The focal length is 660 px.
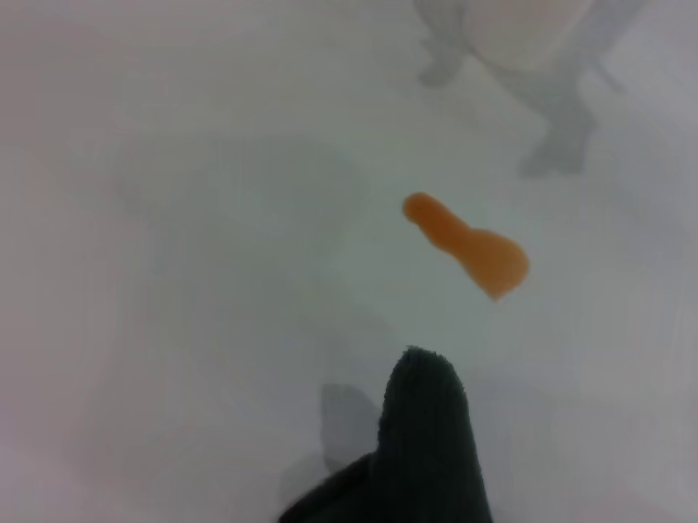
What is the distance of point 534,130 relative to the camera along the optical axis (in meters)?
0.35

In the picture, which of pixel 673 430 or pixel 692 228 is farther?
pixel 692 228

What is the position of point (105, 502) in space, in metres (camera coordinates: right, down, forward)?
(-0.069, 0.070, 0.197)

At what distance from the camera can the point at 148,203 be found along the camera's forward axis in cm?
25.6

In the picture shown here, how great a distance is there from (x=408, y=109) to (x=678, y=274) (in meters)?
0.16

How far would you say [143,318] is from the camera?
23.1 centimetres

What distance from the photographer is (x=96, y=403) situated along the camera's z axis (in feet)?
0.69

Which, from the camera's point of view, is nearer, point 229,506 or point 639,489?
point 229,506

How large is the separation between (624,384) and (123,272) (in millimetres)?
207

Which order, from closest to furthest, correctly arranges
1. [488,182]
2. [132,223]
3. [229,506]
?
[229,506] → [132,223] → [488,182]

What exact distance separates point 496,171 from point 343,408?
0.15 meters

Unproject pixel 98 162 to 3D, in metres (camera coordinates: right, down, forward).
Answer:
(-0.094, -0.039, 0.259)

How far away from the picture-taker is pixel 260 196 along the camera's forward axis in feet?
0.90

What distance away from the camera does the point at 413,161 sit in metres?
0.31

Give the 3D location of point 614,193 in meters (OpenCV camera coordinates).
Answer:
(0.142, -0.037, 0.348)

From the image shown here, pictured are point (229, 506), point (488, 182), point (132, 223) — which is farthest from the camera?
point (488, 182)

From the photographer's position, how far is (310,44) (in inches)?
13.23

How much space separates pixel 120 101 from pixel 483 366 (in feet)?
0.60

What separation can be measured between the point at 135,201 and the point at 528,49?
0.734 feet

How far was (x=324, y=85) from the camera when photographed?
0.32 metres

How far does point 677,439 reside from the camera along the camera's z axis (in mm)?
276

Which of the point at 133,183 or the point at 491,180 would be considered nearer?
the point at 133,183
